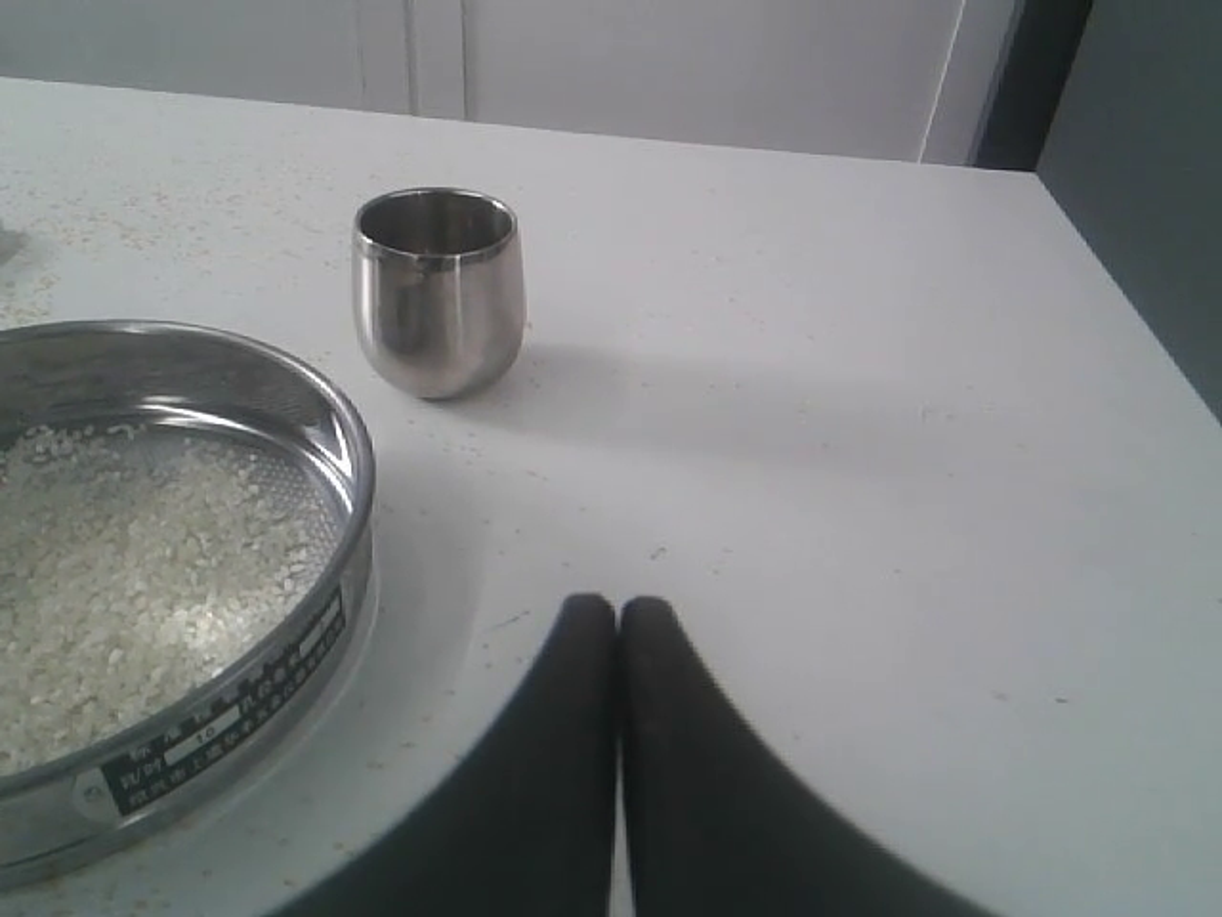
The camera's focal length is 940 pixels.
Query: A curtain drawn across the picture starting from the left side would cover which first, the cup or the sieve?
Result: the sieve
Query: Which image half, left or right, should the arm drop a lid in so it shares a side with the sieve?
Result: left
